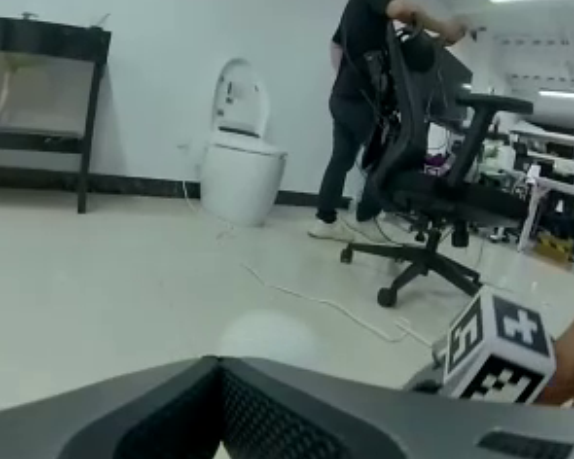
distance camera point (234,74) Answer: Looks like 173.0 centimeters.
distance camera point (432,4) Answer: Looks like 290.9 centimeters.
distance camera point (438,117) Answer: Looks like 255.2 centimeters.
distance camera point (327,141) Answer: Looks like 247.8 centimeters.
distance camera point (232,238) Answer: Looks like 132.6 centimeters.
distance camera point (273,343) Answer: Looks like 66.6 centimeters.
